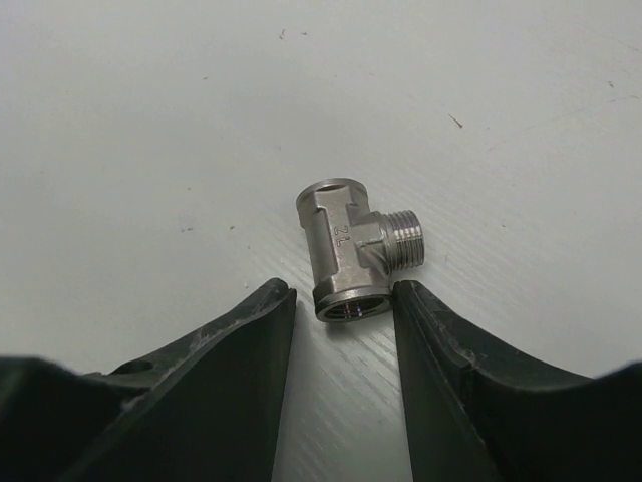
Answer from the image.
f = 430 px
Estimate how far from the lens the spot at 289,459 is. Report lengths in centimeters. 13.4 cm from the camera.
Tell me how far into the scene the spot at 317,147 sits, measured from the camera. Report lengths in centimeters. Maybe 18.6 cm.
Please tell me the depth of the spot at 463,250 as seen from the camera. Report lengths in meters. I'd estimate 0.155 m.
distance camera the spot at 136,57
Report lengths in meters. The depth is 0.228 m.
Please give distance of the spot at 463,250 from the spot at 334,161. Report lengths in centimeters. Around 6.5 cm.
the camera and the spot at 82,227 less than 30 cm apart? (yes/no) Yes.
